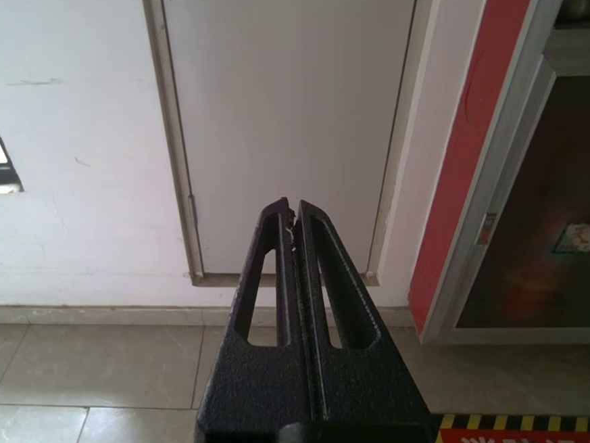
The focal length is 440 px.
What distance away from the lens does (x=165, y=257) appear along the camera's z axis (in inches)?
48.83

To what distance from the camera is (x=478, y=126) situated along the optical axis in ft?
2.93

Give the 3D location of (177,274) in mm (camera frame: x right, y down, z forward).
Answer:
(-354, 157, 1285)

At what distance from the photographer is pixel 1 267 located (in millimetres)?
1248

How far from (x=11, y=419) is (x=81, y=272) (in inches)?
17.64

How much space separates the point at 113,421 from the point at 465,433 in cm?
94.0

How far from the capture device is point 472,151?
91.7 centimetres

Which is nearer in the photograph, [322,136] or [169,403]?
[322,136]

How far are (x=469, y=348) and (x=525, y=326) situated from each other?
0.22 m

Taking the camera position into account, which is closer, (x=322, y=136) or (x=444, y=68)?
(x=444, y=68)

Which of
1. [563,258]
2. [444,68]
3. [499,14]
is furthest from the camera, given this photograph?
[563,258]

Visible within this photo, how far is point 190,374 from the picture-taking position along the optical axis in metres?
1.27

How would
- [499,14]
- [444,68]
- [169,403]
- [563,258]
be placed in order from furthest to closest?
1. [169,403]
2. [563,258]
3. [444,68]
4. [499,14]

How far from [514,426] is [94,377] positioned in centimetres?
117.7

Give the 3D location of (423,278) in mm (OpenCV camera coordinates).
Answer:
(337, 151, 1194)

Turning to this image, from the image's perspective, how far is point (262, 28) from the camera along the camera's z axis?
2.941 feet

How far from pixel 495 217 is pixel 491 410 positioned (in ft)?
1.96

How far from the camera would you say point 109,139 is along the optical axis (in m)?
1.00

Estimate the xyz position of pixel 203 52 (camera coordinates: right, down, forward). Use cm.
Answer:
(-19.5, -35.7, 91.6)

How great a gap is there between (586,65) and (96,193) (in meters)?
1.05

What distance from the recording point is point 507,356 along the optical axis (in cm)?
134.9

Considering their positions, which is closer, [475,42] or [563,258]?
[475,42]

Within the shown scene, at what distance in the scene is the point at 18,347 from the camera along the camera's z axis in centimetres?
131.0
